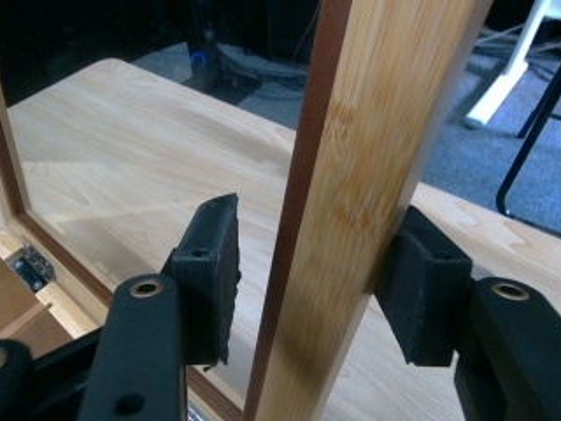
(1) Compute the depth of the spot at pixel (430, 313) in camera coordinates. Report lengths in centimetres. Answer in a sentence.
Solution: It's roughly 7.6 cm from the lens.
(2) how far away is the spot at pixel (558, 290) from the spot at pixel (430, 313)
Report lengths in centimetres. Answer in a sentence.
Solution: It comes to 26.3 cm.
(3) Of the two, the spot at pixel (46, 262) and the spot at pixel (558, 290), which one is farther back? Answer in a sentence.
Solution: It's the spot at pixel (558, 290).
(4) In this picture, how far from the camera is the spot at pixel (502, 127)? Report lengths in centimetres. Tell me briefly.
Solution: About 133.3 cm from the camera.
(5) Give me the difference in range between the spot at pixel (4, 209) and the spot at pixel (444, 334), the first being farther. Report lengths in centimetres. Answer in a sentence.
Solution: It's 15.1 cm farther away.
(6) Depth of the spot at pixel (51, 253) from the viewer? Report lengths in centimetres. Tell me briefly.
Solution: About 21.1 cm from the camera.
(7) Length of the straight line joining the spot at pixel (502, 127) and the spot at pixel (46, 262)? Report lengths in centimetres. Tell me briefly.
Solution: 146.9 cm
